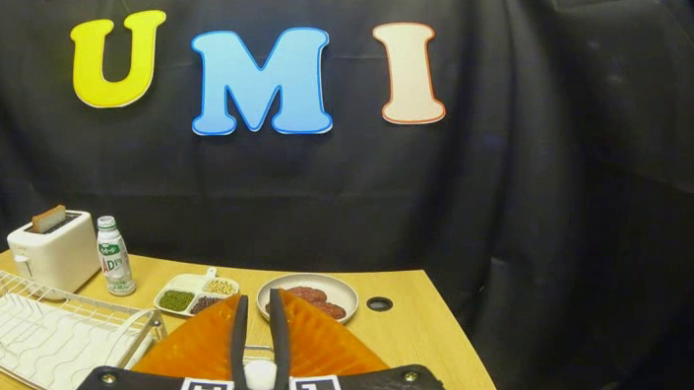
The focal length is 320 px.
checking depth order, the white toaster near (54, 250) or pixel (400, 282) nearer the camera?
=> The white toaster near (54, 250).
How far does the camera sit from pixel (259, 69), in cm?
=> About 70.0 centimeters.
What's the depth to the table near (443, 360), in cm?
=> About 46.0 centimeters.
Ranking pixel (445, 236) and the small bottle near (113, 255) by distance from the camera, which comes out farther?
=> Pixel (445, 236).
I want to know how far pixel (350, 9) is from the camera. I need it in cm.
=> About 69.6 centimeters.
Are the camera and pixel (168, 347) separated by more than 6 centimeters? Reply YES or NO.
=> YES.
